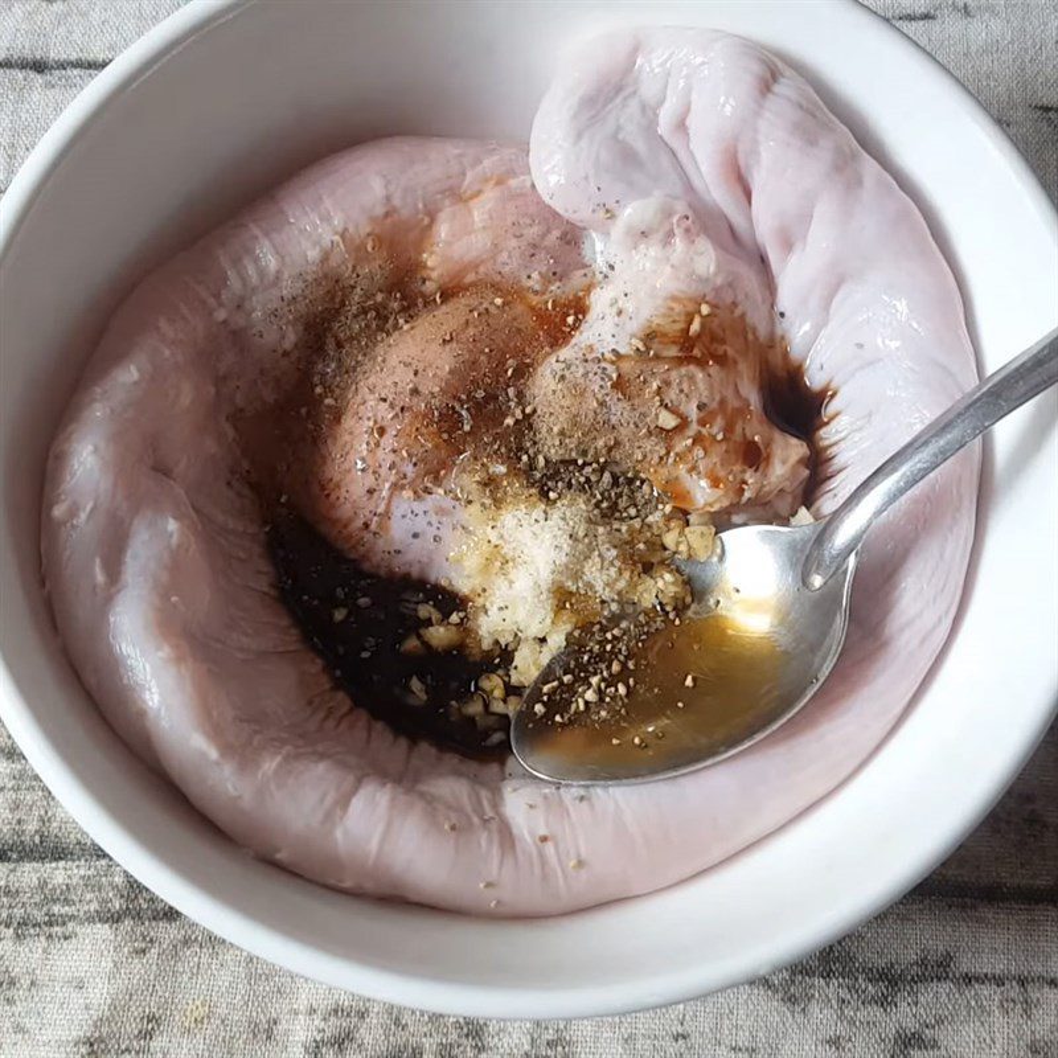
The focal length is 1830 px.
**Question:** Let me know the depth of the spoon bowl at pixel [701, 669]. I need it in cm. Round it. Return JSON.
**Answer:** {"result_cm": 32}

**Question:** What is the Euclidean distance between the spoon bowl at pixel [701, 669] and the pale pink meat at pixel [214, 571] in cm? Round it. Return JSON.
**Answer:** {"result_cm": 9}

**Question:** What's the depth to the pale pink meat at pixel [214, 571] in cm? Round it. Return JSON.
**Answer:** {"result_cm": 32}

